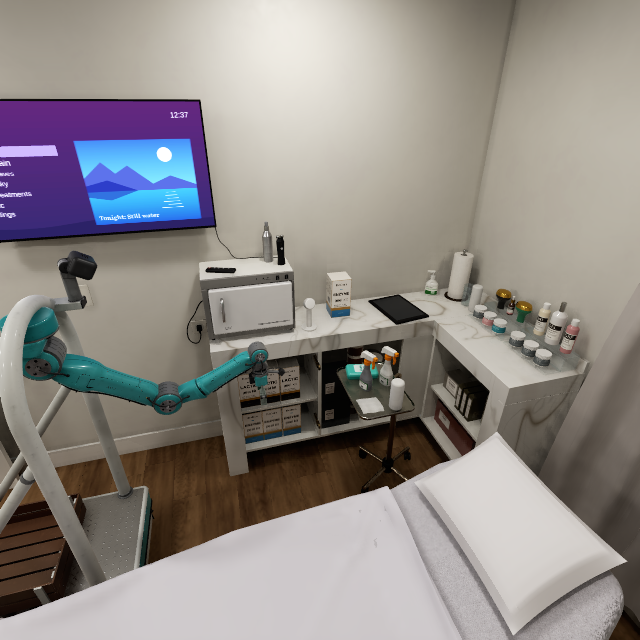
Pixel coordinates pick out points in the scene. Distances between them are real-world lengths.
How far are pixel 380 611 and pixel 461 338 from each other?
51.68 inches

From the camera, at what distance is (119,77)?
1663mm

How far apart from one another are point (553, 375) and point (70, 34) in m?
2.501

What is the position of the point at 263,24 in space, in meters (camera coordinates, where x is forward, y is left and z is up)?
(1.711, 0.246, 1.287)

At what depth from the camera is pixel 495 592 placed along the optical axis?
110.9 centimetres

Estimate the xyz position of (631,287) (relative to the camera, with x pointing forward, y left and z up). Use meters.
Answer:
(1.578, -1.251, 0.130)

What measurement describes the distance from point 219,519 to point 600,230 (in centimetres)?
234.4

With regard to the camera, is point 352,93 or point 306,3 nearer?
point 306,3

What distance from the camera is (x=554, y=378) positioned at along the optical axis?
179.0 centimetres

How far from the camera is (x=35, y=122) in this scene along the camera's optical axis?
1.585 metres

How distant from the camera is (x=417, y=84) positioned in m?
1.998

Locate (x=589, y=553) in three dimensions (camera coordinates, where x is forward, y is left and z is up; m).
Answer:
(1.080, -0.741, -0.642)

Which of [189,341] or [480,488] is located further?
[189,341]

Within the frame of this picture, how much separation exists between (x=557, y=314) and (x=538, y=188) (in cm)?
64.2

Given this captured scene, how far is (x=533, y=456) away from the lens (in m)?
2.046

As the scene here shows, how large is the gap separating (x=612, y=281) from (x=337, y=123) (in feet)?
4.752

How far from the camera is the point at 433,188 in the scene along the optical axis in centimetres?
229.1

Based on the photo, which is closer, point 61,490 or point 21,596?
point 61,490

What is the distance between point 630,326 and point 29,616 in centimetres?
219.6

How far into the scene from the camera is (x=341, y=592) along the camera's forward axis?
50.26 inches

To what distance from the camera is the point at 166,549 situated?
6.632ft

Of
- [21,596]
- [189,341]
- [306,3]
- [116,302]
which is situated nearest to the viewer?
[21,596]

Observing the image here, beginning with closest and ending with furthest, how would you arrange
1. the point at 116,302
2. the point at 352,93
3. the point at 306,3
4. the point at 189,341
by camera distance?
the point at 306,3
the point at 352,93
the point at 116,302
the point at 189,341
